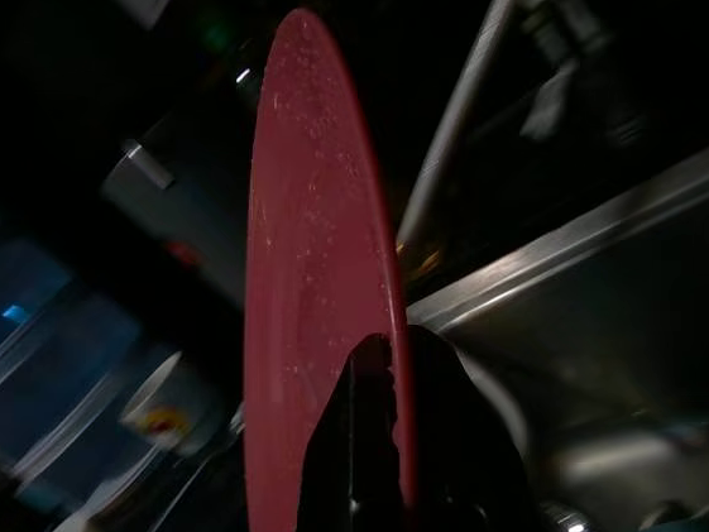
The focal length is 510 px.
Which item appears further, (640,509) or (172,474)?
(172,474)

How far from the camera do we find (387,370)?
0.275 feet

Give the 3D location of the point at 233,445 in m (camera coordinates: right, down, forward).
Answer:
(-0.116, 0.171, 0.482)

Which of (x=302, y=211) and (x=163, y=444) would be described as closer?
(x=302, y=211)

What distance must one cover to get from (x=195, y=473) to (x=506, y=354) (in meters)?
0.325

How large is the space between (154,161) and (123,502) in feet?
1.380

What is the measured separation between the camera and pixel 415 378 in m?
0.076

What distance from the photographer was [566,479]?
446 mm

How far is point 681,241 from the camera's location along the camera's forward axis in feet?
1.088

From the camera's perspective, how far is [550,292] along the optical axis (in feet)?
1.253

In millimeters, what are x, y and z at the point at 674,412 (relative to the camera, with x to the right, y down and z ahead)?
(263, 121, 410)

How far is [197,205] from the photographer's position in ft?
1.367

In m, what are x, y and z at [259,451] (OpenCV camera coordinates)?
(-0.042, 0.082, 0.222)

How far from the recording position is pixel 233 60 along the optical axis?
15.93 inches

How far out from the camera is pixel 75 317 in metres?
0.603

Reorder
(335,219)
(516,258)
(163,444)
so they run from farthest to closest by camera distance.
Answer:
(163,444) > (516,258) > (335,219)

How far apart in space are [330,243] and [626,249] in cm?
27.1

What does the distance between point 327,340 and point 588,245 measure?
0.261m

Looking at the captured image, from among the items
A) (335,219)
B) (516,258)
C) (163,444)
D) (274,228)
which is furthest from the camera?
(163,444)

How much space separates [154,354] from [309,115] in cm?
56.0

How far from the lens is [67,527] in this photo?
0.501 m

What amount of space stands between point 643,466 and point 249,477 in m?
0.352
